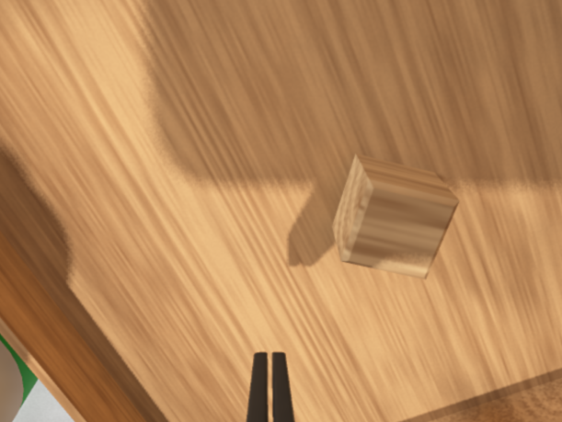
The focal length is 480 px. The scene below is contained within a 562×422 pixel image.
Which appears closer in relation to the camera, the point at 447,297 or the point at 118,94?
the point at 118,94

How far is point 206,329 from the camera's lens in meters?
0.171

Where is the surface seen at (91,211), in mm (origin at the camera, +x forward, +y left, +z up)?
(152, 60, 0)

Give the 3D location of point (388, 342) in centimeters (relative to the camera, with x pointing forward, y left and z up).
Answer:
(17.4, -3.8, -4.7)

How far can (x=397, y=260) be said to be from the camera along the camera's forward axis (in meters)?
0.132

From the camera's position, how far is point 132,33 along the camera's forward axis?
130 millimetres

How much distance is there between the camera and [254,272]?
0.162 metres

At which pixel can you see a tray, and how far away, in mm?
[227,167], 147 mm

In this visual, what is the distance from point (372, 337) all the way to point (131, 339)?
86 millimetres

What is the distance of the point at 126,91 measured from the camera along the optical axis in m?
0.137

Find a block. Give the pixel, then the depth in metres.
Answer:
(393, 217), 0.127 metres

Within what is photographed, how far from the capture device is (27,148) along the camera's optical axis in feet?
0.470

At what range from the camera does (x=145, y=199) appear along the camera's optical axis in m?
0.150

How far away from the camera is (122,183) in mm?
148

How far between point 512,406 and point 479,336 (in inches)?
1.24

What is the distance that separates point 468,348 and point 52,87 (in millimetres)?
162

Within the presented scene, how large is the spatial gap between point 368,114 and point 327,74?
1.7 cm
